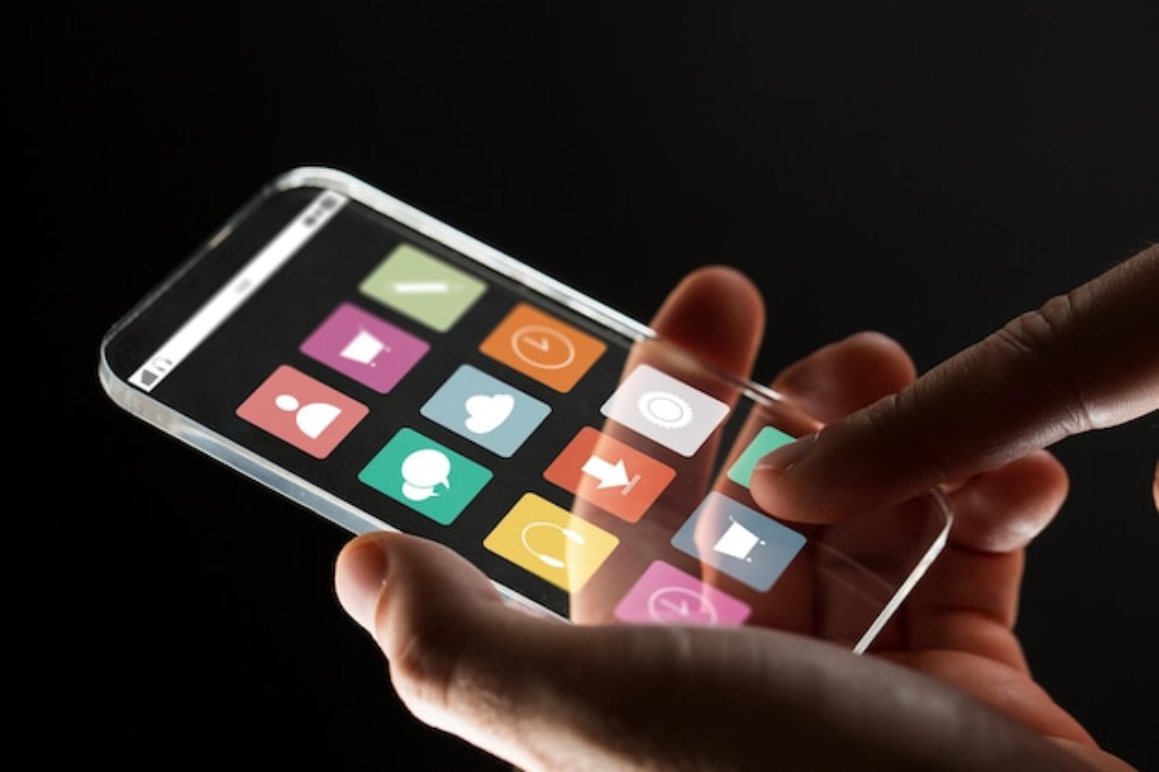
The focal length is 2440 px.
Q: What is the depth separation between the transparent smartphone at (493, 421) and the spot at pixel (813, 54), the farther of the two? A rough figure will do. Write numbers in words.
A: ninety-two millimetres
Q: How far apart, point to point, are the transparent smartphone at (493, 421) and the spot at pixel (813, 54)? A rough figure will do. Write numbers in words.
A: one hundred twenty-seven millimetres
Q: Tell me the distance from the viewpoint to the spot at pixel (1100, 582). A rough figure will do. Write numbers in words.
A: three hundred ninety-five millimetres
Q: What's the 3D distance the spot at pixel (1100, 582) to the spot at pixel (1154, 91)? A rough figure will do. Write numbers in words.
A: one hundred three millimetres
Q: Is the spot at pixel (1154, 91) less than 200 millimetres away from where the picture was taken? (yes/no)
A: no
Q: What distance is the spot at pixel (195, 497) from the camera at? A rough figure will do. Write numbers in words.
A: three hundred eighty-eight millimetres
